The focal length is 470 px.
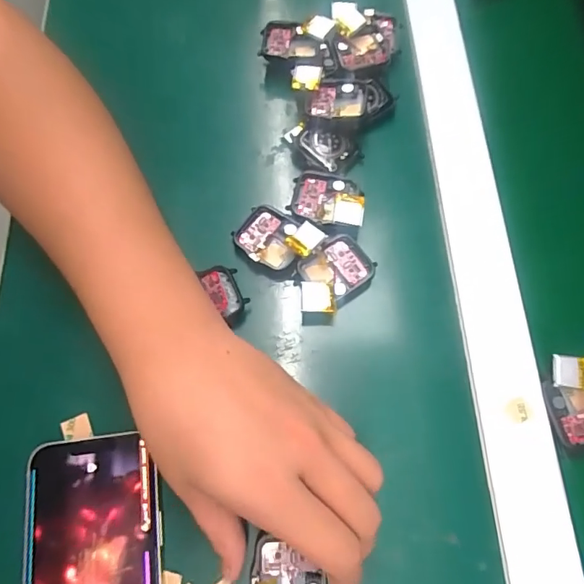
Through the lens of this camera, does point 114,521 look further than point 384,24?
No

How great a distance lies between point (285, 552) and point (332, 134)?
260mm

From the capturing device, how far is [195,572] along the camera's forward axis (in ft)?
0.823

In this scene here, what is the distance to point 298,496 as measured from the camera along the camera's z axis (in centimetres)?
20.1

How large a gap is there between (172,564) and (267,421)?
4.37 inches

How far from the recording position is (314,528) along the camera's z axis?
0.656 ft

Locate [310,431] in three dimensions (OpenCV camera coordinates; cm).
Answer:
(0.8, 6.4, 21.6)

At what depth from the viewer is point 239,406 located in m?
0.212

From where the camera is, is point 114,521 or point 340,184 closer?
point 114,521

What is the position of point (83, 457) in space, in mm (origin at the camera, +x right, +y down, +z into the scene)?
(-116, 93, 264)

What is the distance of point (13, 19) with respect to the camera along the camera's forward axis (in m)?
0.274

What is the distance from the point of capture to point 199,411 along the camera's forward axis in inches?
8.28

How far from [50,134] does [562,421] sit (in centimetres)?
33.2

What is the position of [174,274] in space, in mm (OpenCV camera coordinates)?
(-63, -9, 253)

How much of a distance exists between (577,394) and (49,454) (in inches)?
12.22

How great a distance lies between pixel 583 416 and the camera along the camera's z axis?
27.5 centimetres

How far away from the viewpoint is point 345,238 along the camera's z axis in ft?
1.005

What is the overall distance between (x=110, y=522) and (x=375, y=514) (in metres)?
0.141

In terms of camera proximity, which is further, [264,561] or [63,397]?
[63,397]

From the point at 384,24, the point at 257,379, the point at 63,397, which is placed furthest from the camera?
the point at 384,24

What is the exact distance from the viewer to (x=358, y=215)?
0.997 feet

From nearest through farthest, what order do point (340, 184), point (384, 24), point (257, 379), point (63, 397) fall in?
point (257, 379) < point (63, 397) < point (340, 184) < point (384, 24)

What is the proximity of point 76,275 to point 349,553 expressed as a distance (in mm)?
191
